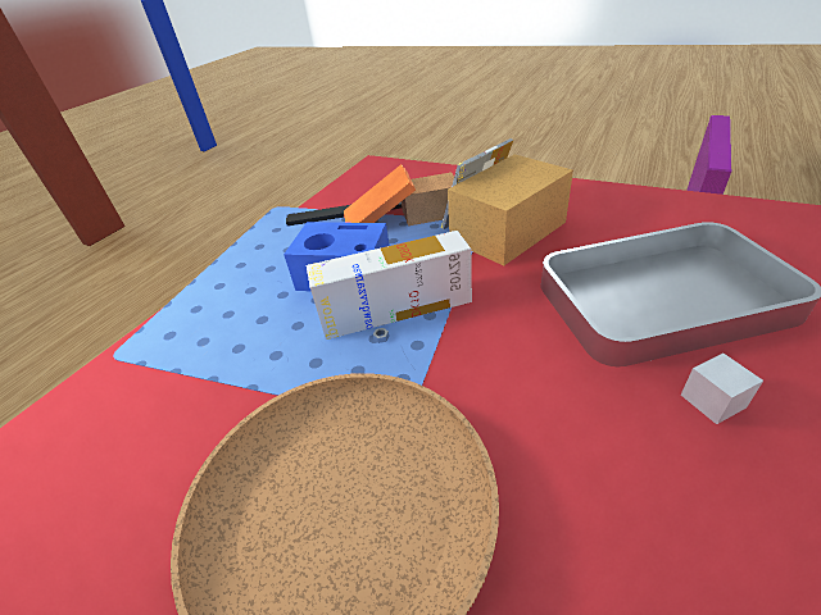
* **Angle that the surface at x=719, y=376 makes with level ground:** 0 degrees
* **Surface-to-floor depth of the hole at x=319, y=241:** 1.6 cm
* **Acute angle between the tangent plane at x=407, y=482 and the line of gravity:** 90 degrees
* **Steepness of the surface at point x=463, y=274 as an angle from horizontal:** 90 degrees
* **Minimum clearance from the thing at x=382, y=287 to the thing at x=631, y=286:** 7.3 cm
